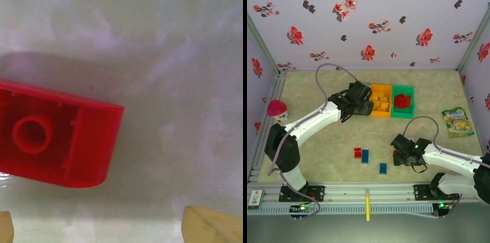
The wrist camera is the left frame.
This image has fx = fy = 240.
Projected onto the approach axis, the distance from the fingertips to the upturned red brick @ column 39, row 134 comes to 1.9cm.
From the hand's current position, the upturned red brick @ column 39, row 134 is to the left.
